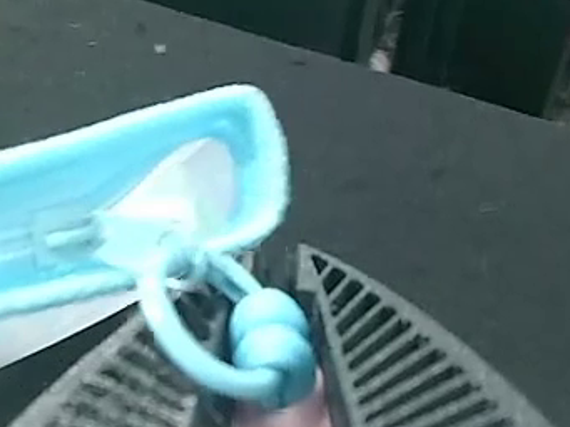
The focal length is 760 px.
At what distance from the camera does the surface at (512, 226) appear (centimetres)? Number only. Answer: 35.8
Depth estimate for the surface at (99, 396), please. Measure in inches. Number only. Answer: 3.8
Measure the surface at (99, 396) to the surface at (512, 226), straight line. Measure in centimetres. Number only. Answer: 29.2
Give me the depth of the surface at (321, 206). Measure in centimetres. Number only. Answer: 35.6
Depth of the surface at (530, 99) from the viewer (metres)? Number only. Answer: 1.243
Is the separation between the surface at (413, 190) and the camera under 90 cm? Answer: Yes
